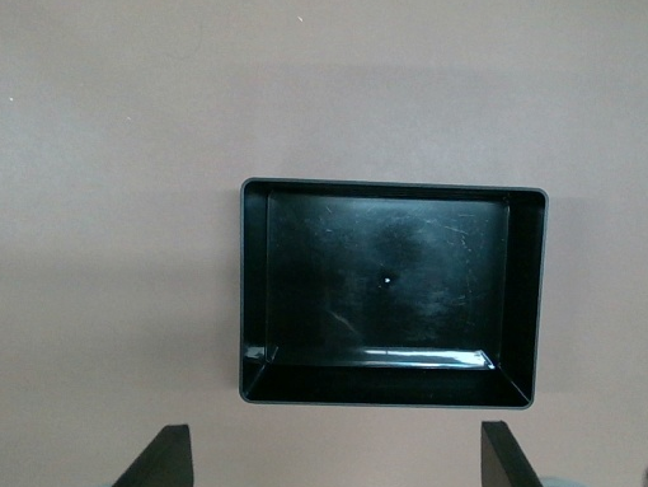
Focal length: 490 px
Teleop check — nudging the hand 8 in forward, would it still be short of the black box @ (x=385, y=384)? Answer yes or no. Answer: yes
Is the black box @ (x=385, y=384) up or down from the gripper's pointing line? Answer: down
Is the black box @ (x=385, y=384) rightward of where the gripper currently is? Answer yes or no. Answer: yes
